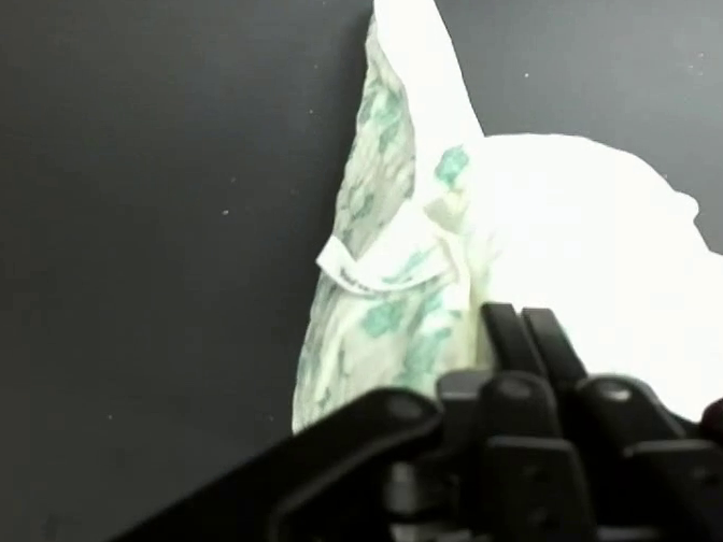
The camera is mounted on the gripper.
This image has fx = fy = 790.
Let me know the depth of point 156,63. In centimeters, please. Approximately 31.2 centimetres.
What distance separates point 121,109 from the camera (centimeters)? It's roughly 31.4 centimetres from the lens.
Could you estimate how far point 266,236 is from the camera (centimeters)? Looks like 31.7 centimetres.
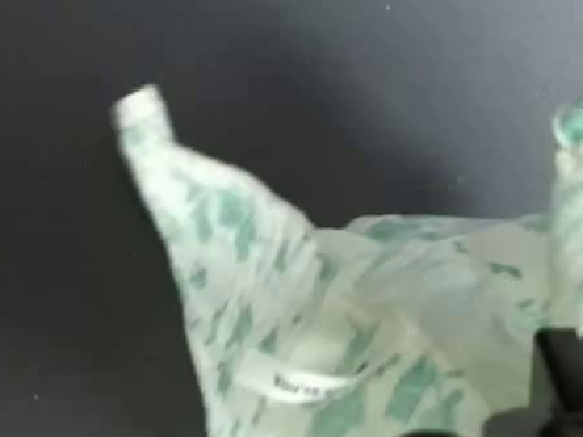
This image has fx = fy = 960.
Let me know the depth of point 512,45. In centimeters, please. Approximately 35.8 centimetres.
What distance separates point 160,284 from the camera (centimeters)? It's roughly 37.5 centimetres from the lens.
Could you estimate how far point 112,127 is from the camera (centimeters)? Looks like 36.5 centimetres.
